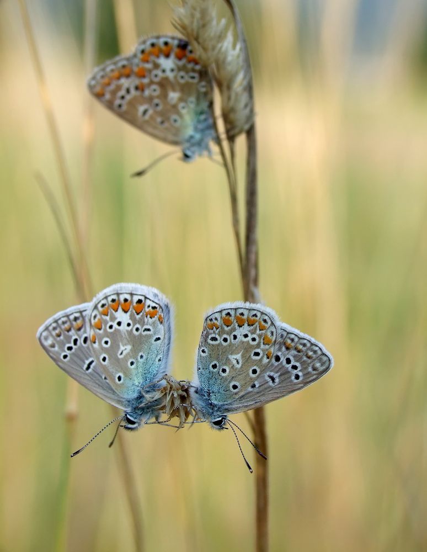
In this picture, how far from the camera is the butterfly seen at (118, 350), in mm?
112 mm

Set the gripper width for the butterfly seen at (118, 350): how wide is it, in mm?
19 mm

